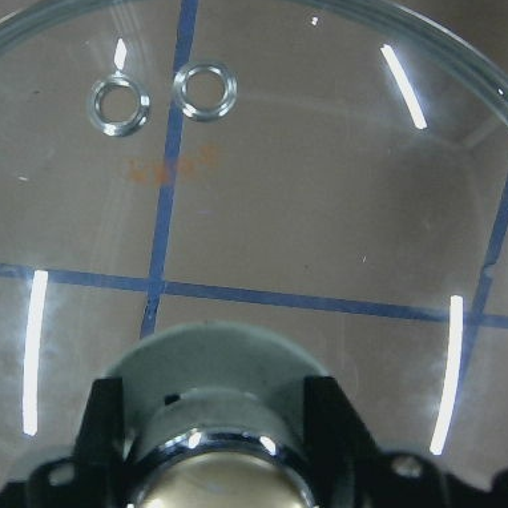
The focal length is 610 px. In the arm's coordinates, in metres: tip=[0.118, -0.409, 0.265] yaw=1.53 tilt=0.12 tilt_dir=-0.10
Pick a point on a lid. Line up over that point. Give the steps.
Lid: pixel (65, 198)
Where the gripper would land: (188, 190)
Error right in the image ≈ -0.081 m
Error up in the image ≈ 0.000 m
Image right, in the arm's axes = (cos(yaw), sin(yaw)) = (cos(1.53), sin(1.53)) = (0.041, 0.999)
Image up, in the arm's axes = (-sin(yaw), cos(yaw)) = (-0.999, 0.041)
Move = error right * image right + error up * image up = -0.081 * (0.041, 0.999) + 0.000 * (-0.999, 0.041) = (-0.003, -0.081) m
Target = tip + move = (0.118, -0.409) + (-0.003, -0.081) = (0.115, -0.490) m
Length of the move = sqrt((-0.003)^2 + (-0.081)^2) = 0.081 m
Lined up already (within 0.02 m)? 0.081 >= 0.02, so no
